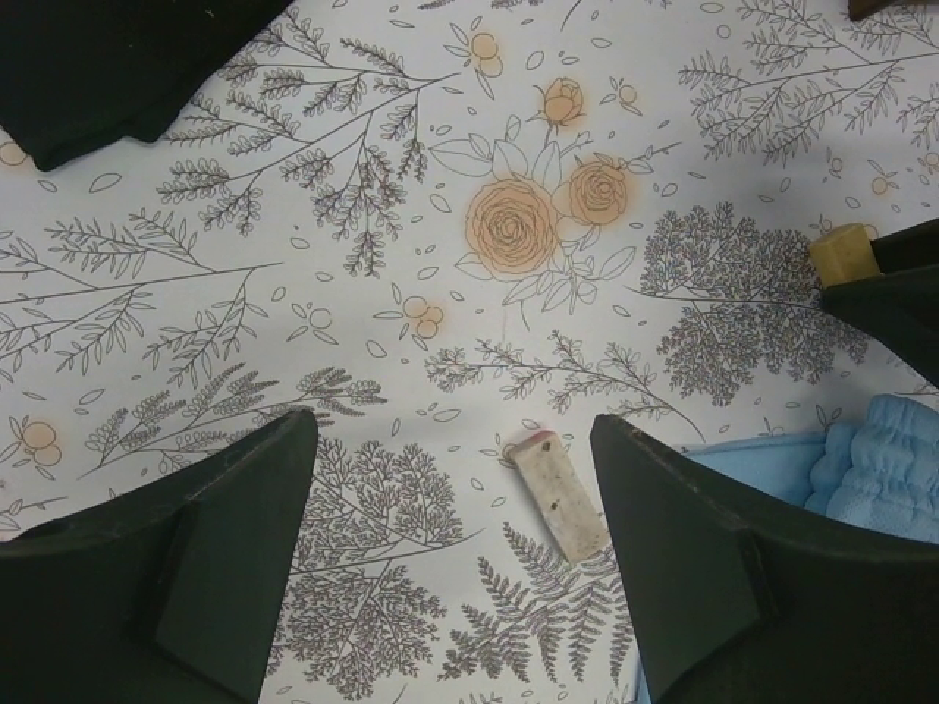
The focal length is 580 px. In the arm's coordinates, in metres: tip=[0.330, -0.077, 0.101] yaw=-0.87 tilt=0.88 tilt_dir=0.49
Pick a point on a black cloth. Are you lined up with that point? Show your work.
Black cloth: pixel (96, 72)
Where the gripper would land if it went straight down: (404, 398)
Gap right in the image: about -0.105 m
Gap up in the image: about 0.111 m
Image right, in the arm's axes = (cos(yaw), sin(yaw)) = (cos(-0.87), sin(-0.87)) = (0.645, -0.764)
Image up, in the arm's axes = (-sin(yaw), cos(yaw)) = (0.764, 0.645)
Move = gap right * image right + gap up * image up = -0.105 * (0.645, -0.764) + 0.111 * (0.764, 0.645) = (0.017, 0.152) m
Goal = tip + move = (0.330, -0.077) + (0.017, 0.152) = (0.347, 0.075) m
Distance to move = sqrt(0.017^2 + 0.152^2) = 0.153 m
Lined up (within 0.02 m)? 0.153 >= 0.02, so no
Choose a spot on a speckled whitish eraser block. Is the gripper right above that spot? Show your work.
Speckled whitish eraser block: pixel (543, 461)
Where the gripper would land if it went straight down: (404, 398)
Gap right in the image: about 0.054 m
Gap up in the image: about -0.026 m
Image right, in the arm's axes = (cos(yaw), sin(yaw)) = (cos(-0.87), sin(-0.87)) = (0.645, -0.764)
Image up, in the arm's axes = (-sin(yaw), cos(yaw)) = (0.764, 0.645)
Move = gap right * image right + gap up * image up = 0.054 * (0.645, -0.764) + (-0.026) * (0.764, 0.645) = (0.015, -0.058) m
Goal = tip + move = (0.330, -0.077) + (0.015, -0.058) = (0.345, -0.135) m
Distance to move = sqrt(0.015^2 + (-0.058)^2) = 0.060 m
Lined up (within 0.02 m)? 0.060 >= 0.02, so no
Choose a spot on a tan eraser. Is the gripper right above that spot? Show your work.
Tan eraser: pixel (842, 255)
Where the gripper would land if it went straight down: (404, 398)
Gap right in the image: about 0.194 m
Gap up in the image: about 0.061 m
Image right, in the arm's axes = (cos(yaw), sin(yaw)) = (cos(-0.87), sin(-0.87)) = (0.645, -0.764)
Image up, in the arm's axes = (-sin(yaw), cos(yaw)) = (0.764, 0.645)
Move = gap right * image right + gap up * image up = 0.194 * (0.645, -0.764) + 0.061 * (0.764, 0.645) = (0.172, -0.109) m
Goal = tip + move = (0.330, -0.077) + (0.172, -0.109) = (0.502, -0.186) m
Distance to move = sqrt(0.172^2 + (-0.109)^2) = 0.204 m
Lined up (within 0.02 m)? 0.204 >= 0.02, so no
